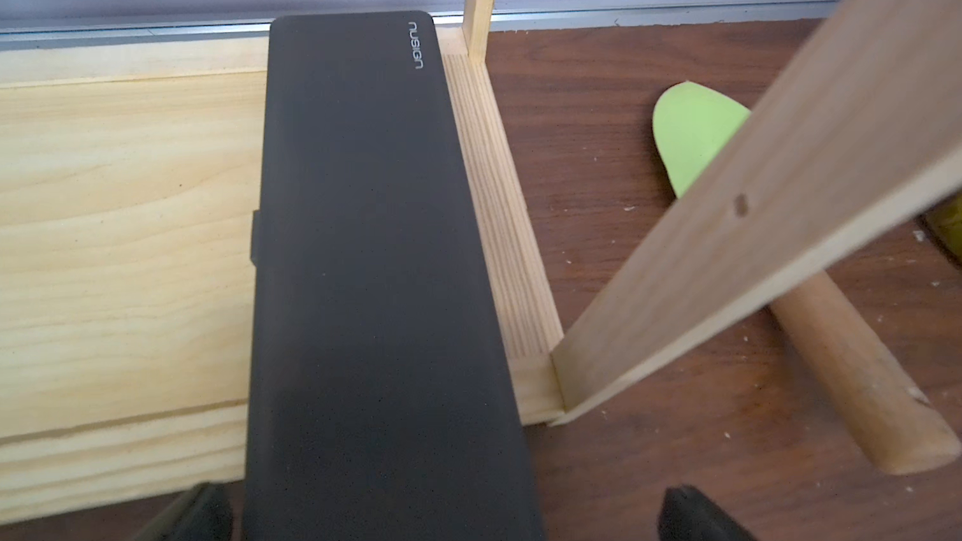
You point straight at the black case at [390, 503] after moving 1.3 cm to the left and 0.6 cm down.
